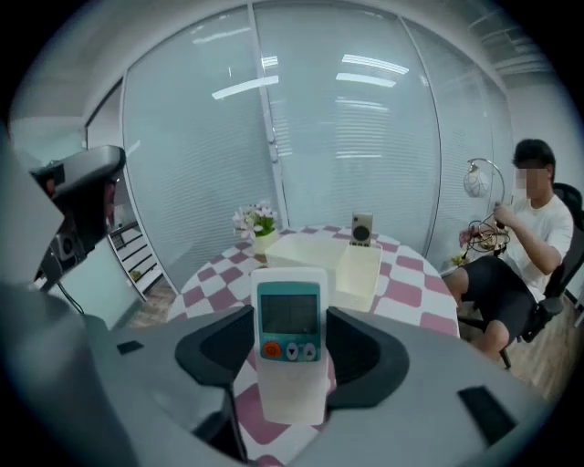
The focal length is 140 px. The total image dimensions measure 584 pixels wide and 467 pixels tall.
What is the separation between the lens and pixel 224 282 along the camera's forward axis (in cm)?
39.6

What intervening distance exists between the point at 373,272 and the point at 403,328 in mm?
231

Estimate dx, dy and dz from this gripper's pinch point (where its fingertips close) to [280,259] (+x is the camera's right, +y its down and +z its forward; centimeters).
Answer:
(-1.8, -0.7, 18.6)

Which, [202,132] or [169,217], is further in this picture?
[169,217]

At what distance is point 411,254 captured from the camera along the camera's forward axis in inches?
14.30

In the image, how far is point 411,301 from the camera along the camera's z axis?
0.226 m

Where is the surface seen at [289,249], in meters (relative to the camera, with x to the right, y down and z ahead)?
(-0.006, 0.028, 0.329)

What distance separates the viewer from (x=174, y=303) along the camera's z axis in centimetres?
32.0

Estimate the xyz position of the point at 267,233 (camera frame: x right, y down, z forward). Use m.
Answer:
(-0.090, -0.018, 0.501)

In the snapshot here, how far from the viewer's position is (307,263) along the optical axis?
257 millimetres

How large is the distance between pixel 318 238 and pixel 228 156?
2.060 feet

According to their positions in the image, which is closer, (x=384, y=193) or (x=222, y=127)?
(x=222, y=127)

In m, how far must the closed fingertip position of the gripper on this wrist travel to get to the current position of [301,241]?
0.270

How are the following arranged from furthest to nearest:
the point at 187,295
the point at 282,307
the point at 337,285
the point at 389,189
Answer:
the point at 389,189
the point at 187,295
the point at 337,285
the point at 282,307

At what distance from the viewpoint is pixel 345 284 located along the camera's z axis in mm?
274

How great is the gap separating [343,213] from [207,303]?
734 millimetres

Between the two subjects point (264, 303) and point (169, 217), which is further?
point (169, 217)

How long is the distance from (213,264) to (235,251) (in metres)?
0.113

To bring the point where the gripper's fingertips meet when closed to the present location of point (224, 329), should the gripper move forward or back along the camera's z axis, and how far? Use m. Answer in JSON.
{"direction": "back", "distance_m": 0.051}

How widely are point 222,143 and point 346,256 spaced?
2.501 feet

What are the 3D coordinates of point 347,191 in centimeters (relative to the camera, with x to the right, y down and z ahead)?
(29.3, -25.1, 68.7)

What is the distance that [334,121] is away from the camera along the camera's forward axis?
54.5cm

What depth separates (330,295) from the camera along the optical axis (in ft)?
0.839

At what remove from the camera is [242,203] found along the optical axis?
2.324 ft

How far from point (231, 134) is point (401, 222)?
3.641 ft

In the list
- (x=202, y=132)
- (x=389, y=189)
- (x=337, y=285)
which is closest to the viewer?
(x=337, y=285)

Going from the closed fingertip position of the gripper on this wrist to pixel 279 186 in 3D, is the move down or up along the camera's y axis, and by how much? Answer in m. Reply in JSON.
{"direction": "up", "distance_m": 0.314}
